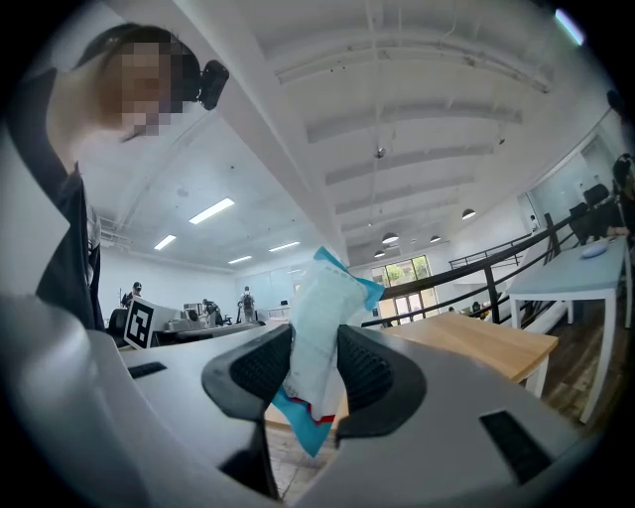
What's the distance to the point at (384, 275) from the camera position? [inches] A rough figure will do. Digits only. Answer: 320
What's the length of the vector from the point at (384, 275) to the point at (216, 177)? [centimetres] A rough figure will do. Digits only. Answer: 871
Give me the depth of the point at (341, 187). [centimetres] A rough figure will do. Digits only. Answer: 417
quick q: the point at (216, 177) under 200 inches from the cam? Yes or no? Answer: Yes.
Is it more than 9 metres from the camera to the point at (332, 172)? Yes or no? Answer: No.
